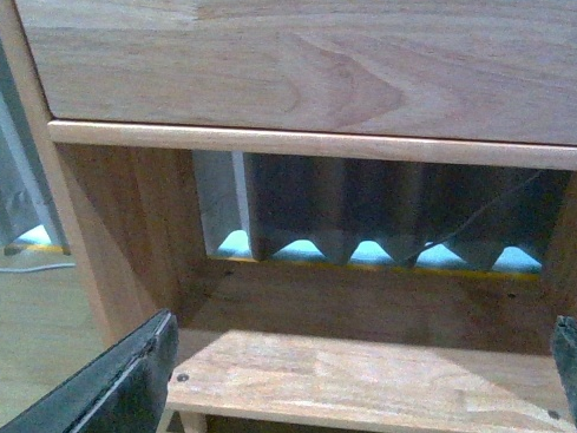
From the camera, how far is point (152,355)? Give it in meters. 0.090 m.
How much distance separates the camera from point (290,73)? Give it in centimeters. 33.4 cm.
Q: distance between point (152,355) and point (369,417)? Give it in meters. 0.499 m.
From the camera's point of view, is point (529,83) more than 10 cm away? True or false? True.
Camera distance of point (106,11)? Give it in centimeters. 33.5 cm.
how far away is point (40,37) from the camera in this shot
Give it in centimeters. 35.5 cm.
